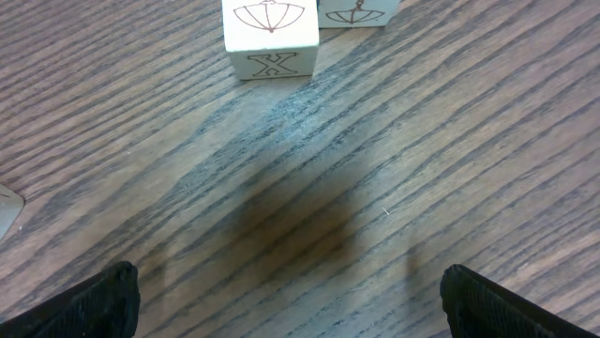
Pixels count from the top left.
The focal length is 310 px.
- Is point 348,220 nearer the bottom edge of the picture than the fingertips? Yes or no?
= no
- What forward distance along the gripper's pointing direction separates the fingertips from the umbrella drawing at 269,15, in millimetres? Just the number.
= 33
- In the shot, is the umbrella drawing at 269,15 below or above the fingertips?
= above
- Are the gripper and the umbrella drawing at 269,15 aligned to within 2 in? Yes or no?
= no
